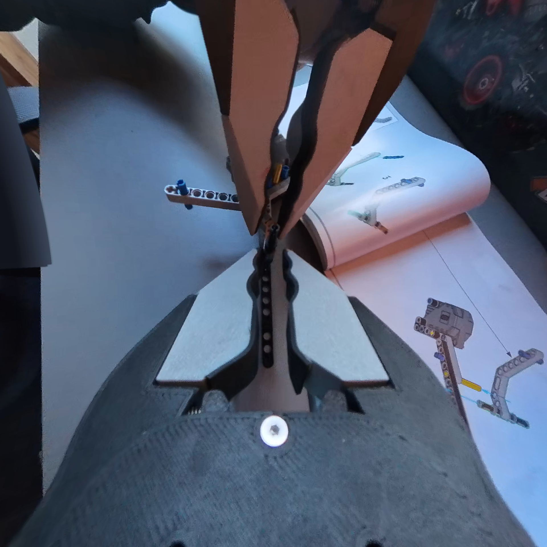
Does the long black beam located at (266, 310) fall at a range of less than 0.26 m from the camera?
Yes
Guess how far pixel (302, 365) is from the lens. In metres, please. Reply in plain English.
In this image, the depth of pixel (302, 365) is roughly 0.070 m.
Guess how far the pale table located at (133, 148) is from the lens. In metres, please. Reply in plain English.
The pale table located at (133, 148) has a depth from the camera of 0.217 m.
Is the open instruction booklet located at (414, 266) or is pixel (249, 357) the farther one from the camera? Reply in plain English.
Measured from the camera, the farther of the open instruction booklet located at (414, 266) and pixel (249, 357) is the open instruction booklet located at (414, 266).
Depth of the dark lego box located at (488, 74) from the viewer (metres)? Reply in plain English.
From the look of it, the dark lego box located at (488, 74) is 0.171 m from the camera.
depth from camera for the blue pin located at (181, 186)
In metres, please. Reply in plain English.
Seen from the camera, the blue pin located at (181, 186) lies at a depth of 0.135 m.
